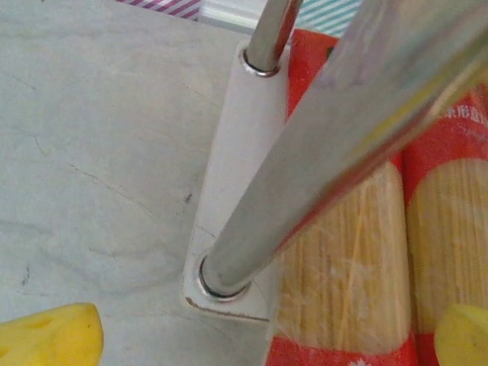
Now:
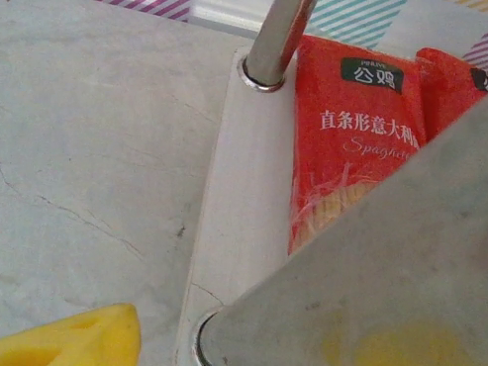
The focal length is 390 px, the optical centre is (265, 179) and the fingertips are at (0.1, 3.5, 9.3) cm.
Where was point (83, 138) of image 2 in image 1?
[106, 118]
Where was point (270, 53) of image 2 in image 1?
[266, 43]
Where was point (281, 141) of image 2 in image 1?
[275, 118]
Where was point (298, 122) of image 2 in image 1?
[289, 101]
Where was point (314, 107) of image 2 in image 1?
[303, 89]
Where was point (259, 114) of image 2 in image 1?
[257, 96]
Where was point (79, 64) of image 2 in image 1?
[103, 55]
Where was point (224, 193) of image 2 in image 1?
[226, 157]
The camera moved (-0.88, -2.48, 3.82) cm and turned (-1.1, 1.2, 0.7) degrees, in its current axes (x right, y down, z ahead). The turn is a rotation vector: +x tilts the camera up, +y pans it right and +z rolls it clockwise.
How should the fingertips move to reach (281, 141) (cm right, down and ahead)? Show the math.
Same point in image 1: (275, 118)
Lens distortion: small
Without the rotation = (275, 118) rotated by (1.1, -1.2, -0.7) degrees = (266, 110)
Parallax in y = 110 - 141 = -31 px
Pixels from centre = 110 - 179 = -69 px
Depth = (focal length * move down - pixels from centre * move ahead) / parallax = (390 * (-2.48) - (-69) * 3.82) / (-31) = (-967.2 - (-263.58)) / (-31) = -703.62 / (-31) = 22.7 cm
Right of the camera = (x - centre x) * depth / focal length = (281 - 265) * 22.7 / 390 = 0.9 cm
Down from the camera = (y - centre y) * depth / focal length = (141 - 179) * 22.7 / 390 = -2.2 cm
From the fingertips = (right, down, depth) - fingertips = (0.9, -2.2, 22.7) - (0.1, 3.5, 9.3) = (0.8, -5.7, 13.4) cm
Between the fingers? no
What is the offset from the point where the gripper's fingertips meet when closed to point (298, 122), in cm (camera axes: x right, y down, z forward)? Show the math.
Same point in image 1: (289, 101)
Lens distortion: small
Without the rotation = (289, 101) rotated by (1.1, -1.2, -0.7) degrees = (280, 93)
Parallax in y = 93 - 122 = -29 px
Pixels from centre = 93 - 179 = -86 px
Depth = (focal length * move down - pixels from centre * move ahead) / parallax = (390 * (-2.48) - (-86) * 3.82) / (-29) = (-967.2 - (-328.52)) / (-29) = -638.68 / (-29) = 22.0 cm
Right of the camera = (x - centre x) * depth / focal length = (298 - 265) * 22.0 / 390 = 1.9 cm
Down from the camera = (y - centre y) * depth / focal length = (122 - 179) * 22.0 / 390 = -3.2 cm
From the fingertips = (right, down, depth) - fingertips = (1.9, -3.2, 22.0) - (0.1, 3.5, 9.3) = (1.8, -6.7, 12.7) cm
Between the fingers? no
